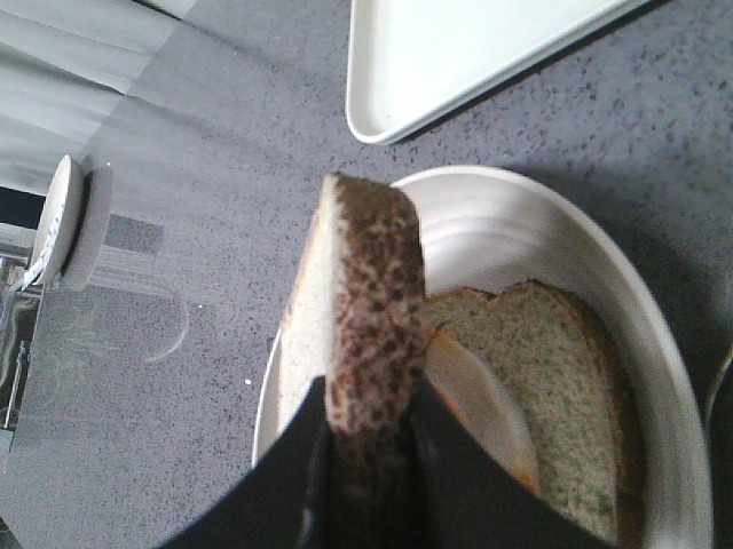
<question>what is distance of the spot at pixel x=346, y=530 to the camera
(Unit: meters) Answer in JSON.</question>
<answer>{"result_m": 0.087}</answer>
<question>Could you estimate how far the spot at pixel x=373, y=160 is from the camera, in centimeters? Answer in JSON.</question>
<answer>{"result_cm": 28.3}</answer>
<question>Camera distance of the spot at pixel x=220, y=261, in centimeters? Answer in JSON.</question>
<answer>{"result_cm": 40.3}</answer>
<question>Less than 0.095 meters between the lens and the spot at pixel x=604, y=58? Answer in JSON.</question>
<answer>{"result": false}</answer>
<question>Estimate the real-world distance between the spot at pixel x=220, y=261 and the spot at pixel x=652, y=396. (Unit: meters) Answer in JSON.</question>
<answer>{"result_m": 0.316}</answer>
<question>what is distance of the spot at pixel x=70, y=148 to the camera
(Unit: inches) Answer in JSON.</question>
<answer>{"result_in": 38.8}</answer>
